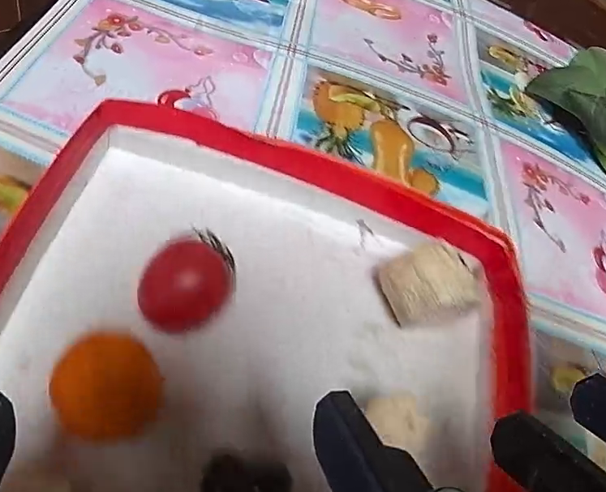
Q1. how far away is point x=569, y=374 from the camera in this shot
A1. I'd estimate 228 mm.

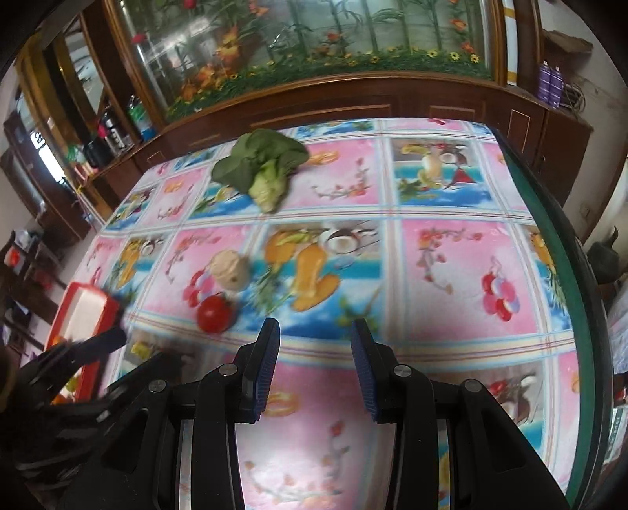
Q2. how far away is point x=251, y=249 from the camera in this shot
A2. I'd estimate 247 mm.

